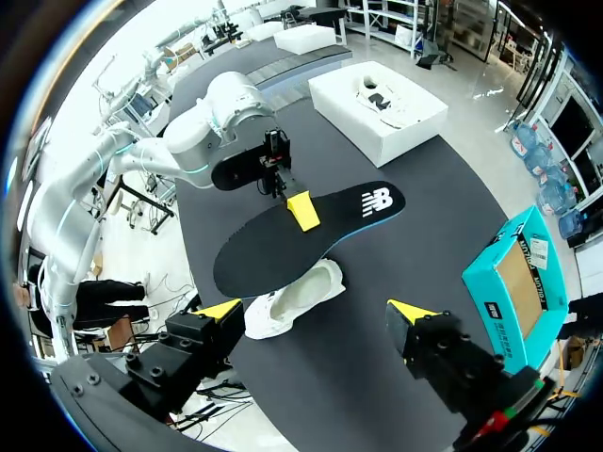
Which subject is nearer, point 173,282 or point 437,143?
point 437,143

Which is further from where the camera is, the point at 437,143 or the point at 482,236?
the point at 437,143

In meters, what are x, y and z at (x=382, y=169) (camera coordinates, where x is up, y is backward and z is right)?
(0.185, -0.547, 0.201)

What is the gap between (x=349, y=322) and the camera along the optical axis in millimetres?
443

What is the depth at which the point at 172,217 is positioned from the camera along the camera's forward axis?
1652 millimetres

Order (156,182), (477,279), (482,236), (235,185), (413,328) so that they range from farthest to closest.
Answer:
(156,182) → (482,236) → (477,279) → (235,185) → (413,328)

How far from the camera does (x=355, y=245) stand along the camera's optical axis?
1.631 feet

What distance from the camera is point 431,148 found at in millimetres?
543

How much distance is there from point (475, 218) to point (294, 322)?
59.9cm

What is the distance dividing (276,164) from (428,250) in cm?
43.4

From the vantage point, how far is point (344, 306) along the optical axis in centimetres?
45.7

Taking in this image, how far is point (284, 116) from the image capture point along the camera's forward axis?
0.690 m

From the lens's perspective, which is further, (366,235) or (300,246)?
(366,235)

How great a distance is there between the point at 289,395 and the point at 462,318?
0.511 m

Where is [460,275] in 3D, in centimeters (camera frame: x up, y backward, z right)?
(-11.8, -42.1, 39.0)

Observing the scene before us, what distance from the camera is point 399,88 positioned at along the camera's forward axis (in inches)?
20.81

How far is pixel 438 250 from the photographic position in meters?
0.453

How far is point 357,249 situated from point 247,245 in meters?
0.338

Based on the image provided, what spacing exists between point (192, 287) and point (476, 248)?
183.0 cm

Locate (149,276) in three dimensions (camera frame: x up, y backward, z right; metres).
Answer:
(-0.477, -1.516, -1.772)

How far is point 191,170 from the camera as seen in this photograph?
12.17 inches

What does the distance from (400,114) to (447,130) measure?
1460mm

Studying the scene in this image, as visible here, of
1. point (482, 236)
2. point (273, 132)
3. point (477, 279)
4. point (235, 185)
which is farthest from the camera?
point (482, 236)
